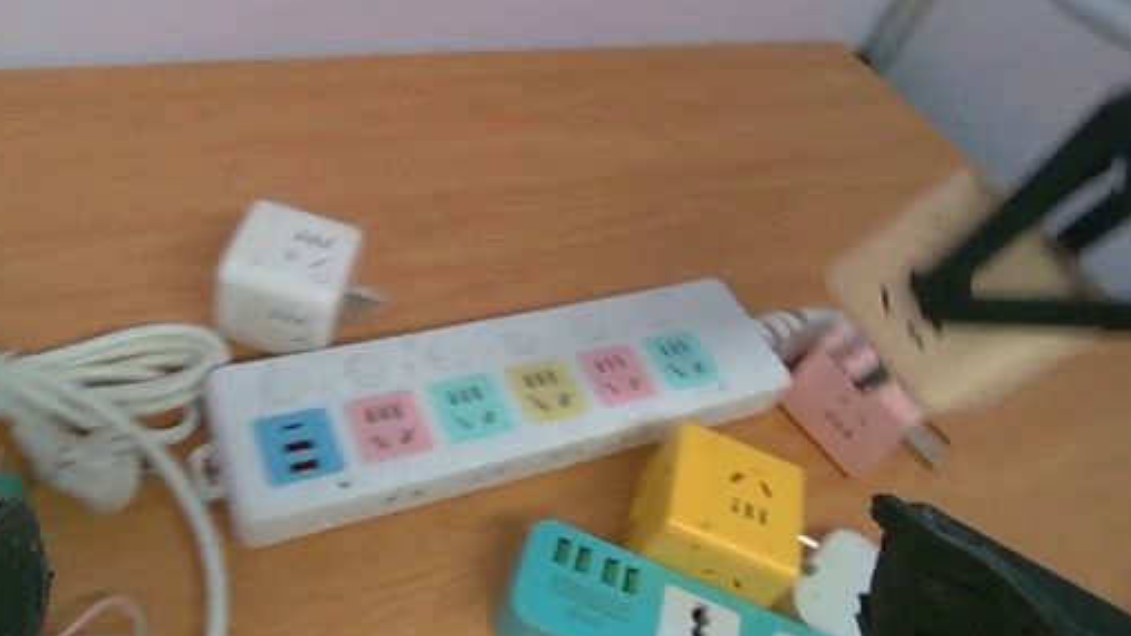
1. Suppose the camera were aimed squarely at the white power strip. Which way, left or right, should it pan to center the yellow cube at pixel (714, 514)?
A: left
B: right
B
2. In the image, which direction should the white power strip be nudged to increase its distance from the yellow cube at pixel (714, 514), right or left?
A: right
B: left
B
